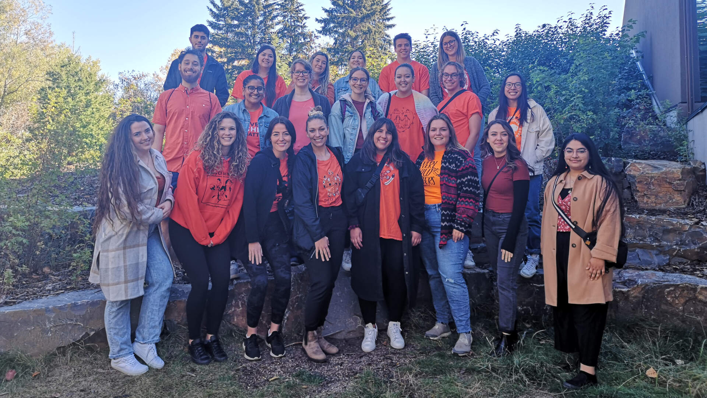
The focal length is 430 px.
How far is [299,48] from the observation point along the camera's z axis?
29.0 metres

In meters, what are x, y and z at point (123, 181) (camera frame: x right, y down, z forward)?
(-1.84, -0.14, 3.45)

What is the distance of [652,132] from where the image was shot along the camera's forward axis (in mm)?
7270

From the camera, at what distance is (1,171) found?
5.08 m

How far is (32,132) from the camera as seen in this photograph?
194 inches

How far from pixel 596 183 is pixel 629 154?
5.00m

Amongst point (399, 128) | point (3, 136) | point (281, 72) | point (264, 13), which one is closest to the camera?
point (399, 128)

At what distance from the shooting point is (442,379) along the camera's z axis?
3381 mm

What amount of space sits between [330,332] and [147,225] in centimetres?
196

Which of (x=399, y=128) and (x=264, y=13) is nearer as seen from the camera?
(x=399, y=128)

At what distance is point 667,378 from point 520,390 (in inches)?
41.5

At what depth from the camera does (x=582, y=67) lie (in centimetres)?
771

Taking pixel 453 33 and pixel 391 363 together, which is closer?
pixel 391 363

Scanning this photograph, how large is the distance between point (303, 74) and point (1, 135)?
6395 millimetres

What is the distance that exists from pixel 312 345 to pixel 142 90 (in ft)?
94.5

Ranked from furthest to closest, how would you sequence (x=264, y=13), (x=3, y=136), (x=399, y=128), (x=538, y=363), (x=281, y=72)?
(x=264, y=13) → (x=281, y=72) → (x=3, y=136) → (x=399, y=128) → (x=538, y=363)

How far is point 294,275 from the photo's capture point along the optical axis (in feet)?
14.3

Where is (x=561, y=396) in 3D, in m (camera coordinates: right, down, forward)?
(1.49, 1.42, 3.10)

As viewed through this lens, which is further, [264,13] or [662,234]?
[264,13]

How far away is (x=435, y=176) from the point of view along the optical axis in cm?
394

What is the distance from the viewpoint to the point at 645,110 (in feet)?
30.6

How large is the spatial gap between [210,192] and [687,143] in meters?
7.22

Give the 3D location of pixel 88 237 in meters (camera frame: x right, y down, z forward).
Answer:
(-3.04, 0.44, 4.95)
